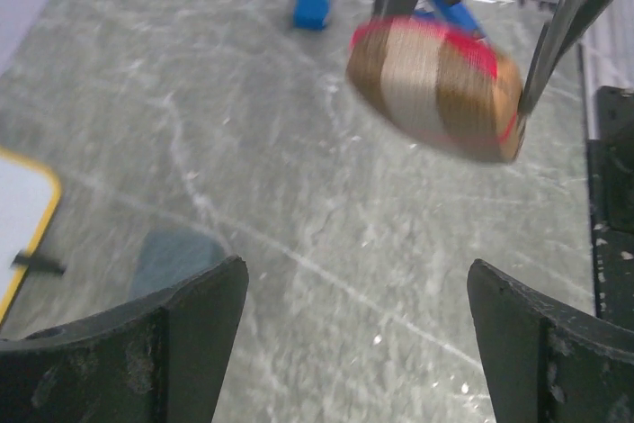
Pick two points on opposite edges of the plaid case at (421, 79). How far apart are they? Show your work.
True size ≈ 5.8 cm
Opposite edges: (351, 56), (517, 111)
Apparent size = √((517 − 351)² + (111 − 56)²) = 175 px
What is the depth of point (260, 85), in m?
0.47
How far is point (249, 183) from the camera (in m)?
0.43
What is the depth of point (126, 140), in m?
0.43
